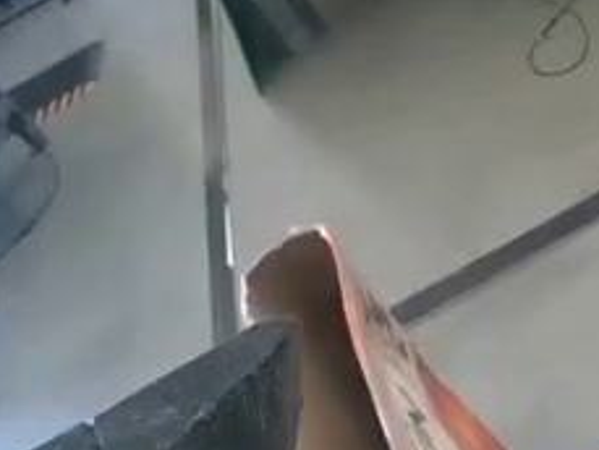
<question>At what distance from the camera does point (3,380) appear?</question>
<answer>It's roughly 263.7 centimetres from the lens.</answer>
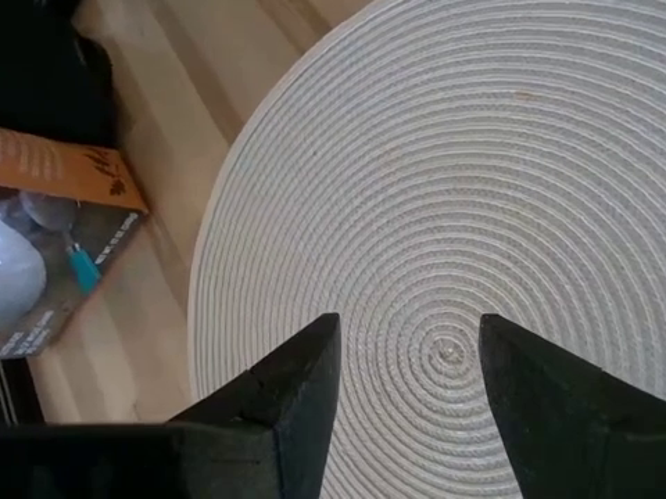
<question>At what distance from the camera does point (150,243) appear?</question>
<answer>It's roughly 34.3 centimetres from the lens.</answer>
